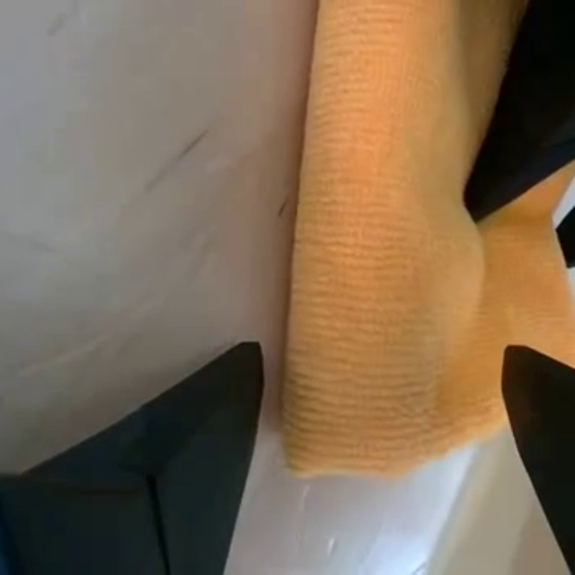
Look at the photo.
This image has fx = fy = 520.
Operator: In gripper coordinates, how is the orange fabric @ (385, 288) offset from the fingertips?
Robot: 2 mm right; 15 mm up; 12 mm forward
